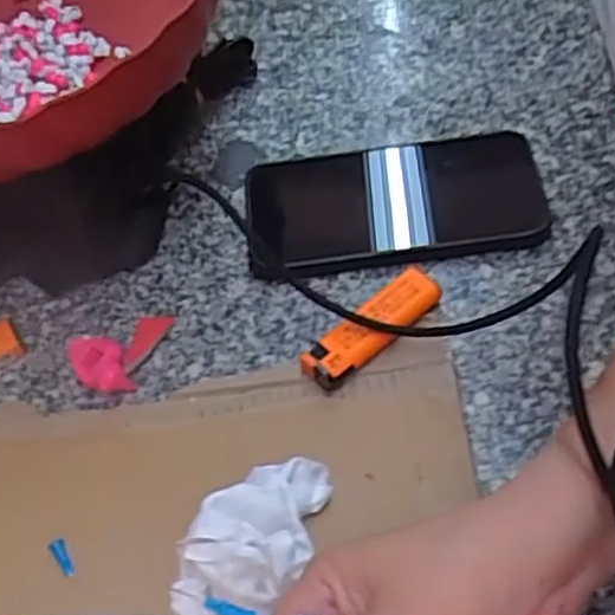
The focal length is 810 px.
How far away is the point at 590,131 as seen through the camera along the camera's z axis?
0.487 meters

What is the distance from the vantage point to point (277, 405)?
1.316ft

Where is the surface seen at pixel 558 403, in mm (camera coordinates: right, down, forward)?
(121, 47, 387)

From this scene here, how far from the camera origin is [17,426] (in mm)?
415

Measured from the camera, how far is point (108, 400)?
41.6 cm

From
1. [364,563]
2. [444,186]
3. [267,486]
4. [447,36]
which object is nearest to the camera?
[364,563]

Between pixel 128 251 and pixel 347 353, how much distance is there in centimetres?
16.3

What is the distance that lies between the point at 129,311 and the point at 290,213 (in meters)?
0.175

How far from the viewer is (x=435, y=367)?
403 millimetres

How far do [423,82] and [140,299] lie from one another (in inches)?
8.98

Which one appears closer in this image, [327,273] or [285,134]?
[327,273]

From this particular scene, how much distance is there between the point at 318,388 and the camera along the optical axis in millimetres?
400

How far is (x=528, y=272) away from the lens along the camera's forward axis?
0.434 meters

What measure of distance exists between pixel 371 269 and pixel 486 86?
0.158m

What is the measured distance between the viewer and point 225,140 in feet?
1.704

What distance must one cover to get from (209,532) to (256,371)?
112 mm

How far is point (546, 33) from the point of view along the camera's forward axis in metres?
0.542

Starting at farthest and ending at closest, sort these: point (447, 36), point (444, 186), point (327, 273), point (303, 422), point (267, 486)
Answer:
point (447, 36), point (444, 186), point (327, 273), point (303, 422), point (267, 486)

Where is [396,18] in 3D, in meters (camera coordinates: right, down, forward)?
(0.060, -0.193, 0.567)

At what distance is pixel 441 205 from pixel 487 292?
3.66 inches

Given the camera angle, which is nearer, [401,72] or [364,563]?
[364,563]

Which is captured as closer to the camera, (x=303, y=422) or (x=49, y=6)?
(x=303, y=422)

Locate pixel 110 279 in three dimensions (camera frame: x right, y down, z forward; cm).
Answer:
(-11.2, -1.5, 46.3)
